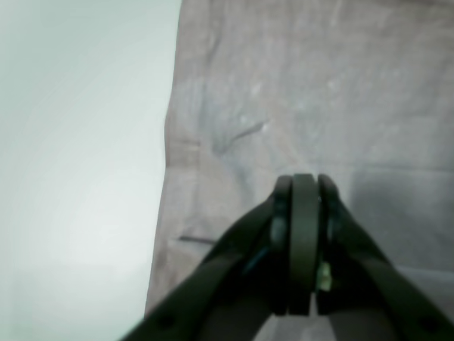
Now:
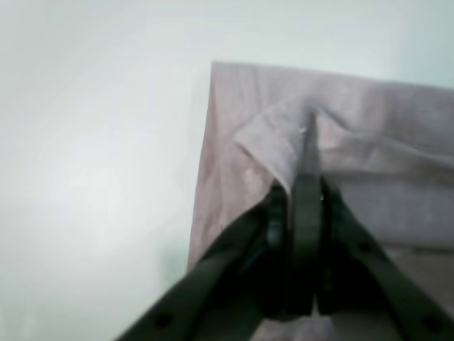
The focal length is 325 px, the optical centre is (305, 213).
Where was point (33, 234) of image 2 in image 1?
[9, 259]
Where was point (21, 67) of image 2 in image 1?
[19, 134]
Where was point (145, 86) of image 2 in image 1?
[107, 147]
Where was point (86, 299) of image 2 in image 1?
[43, 316]
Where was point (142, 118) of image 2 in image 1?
[102, 171]
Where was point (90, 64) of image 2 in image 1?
[68, 132]
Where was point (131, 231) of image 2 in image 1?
[85, 259]
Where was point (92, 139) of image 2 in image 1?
[63, 186]
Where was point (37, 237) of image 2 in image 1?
[11, 261]
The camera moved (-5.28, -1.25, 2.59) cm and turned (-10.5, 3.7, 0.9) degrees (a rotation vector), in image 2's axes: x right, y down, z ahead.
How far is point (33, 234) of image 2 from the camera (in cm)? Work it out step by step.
Match in image 1: (9, 259)
Lens distortion: too large to triangulate
Depth ≈ 13.4 cm
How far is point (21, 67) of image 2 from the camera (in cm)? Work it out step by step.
Match in image 1: (19, 134)
Lens distortion: too large to triangulate
Depth ≈ 12.1 cm
